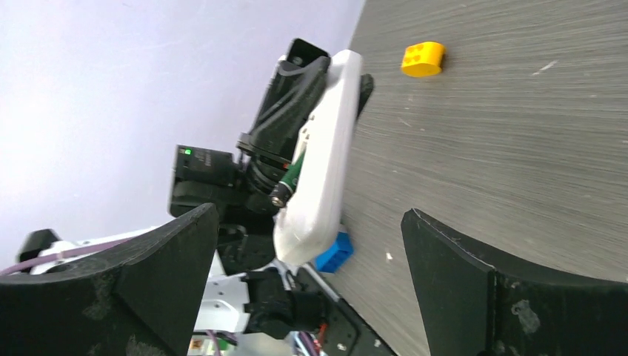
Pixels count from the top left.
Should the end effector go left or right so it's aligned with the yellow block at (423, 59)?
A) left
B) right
B)
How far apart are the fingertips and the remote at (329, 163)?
2.6 cm
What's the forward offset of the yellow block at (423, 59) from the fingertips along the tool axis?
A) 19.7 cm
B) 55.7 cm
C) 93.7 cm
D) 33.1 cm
D)
